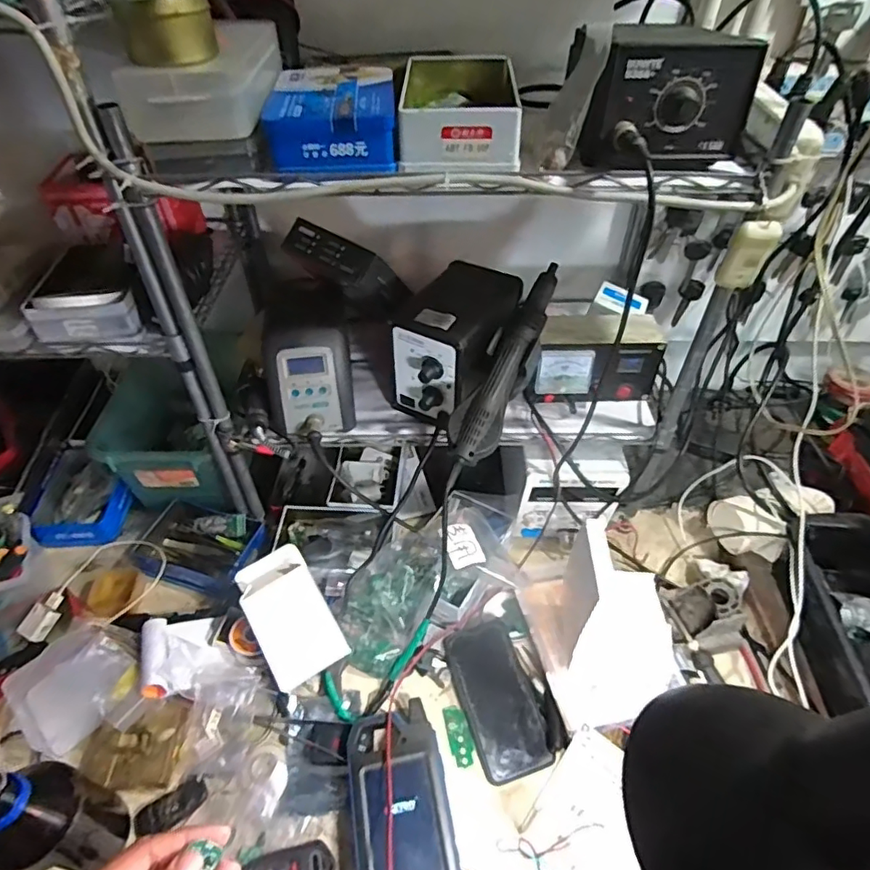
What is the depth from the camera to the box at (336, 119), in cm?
49.0
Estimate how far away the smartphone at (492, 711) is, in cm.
63.9
